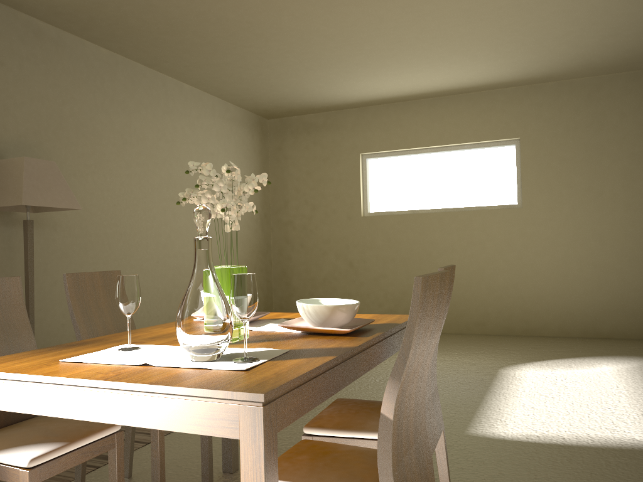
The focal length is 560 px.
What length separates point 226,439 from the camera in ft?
9.04

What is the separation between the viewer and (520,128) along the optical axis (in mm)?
6673

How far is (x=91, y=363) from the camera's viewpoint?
154 cm

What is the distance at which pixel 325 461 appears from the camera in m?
1.57

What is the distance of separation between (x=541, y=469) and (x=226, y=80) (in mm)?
4964

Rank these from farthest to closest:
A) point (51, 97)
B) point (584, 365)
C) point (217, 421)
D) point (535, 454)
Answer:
point (584, 365) → point (51, 97) → point (535, 454) → point (217, 421)

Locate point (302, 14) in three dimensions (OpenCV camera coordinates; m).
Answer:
(-0.15, -1.83, 4.49)

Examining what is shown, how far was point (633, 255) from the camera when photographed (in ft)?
20.3

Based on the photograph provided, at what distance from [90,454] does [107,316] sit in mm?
813

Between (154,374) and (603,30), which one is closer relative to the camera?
(154,374)

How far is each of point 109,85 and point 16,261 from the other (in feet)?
6.19

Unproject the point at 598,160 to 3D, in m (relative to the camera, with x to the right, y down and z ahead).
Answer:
(3.15, -0.92, 6.35)

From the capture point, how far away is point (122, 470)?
2.05 metres

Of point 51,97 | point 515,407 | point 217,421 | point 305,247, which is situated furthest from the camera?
point 305,247

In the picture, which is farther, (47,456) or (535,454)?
(535,454)

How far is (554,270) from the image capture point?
652cm

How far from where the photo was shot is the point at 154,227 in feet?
18.5

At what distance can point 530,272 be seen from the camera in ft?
21.7

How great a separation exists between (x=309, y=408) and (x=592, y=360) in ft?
15.1

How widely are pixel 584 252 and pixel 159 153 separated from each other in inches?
191

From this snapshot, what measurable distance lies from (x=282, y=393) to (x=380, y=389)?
321 centimetres

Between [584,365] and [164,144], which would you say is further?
[164,144]

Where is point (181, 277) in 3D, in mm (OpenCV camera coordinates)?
(-1518, 397, 6022)
